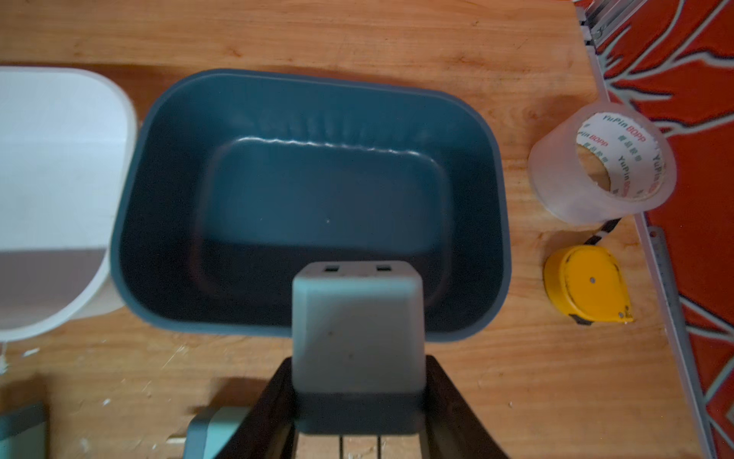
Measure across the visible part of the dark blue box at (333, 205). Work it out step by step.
True size ≈ 24.6 cm
Endpoints: (121, 197), (506, 213)
Apparent size = √((506 − 121)² + (213 − 197)²) = 385 px
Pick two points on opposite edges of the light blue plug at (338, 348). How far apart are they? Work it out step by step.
True size ≈ 3.9 cm
Endpoints: (293, 348), (424, 348)
Apparent size = 424 − 293 = 131 px
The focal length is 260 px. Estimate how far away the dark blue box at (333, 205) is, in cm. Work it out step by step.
Distance from the camera = focal length × true size ÷ apparent size = 260 × 24.6 ÷ 385 = 16.6 cm
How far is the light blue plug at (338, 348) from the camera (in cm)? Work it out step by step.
Distance from the camera = focal length × true size ÷ apparent size = 260 × 3.9 ÷ 131 = 7.7 cm
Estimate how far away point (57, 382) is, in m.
0.188
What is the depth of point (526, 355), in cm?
21.7
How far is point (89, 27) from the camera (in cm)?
26.0
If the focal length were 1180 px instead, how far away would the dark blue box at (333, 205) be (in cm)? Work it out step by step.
Distance from the camera = focal length × true size ÷ apparent size = 1180 × 24.6 ÷ 385 = 75.4 cm
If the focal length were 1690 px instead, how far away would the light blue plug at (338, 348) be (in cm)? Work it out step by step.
Distance from the camera = focal length × true size ÷ apparent size = 1690 × 3.9 ÷ 131 = 50.3 cm
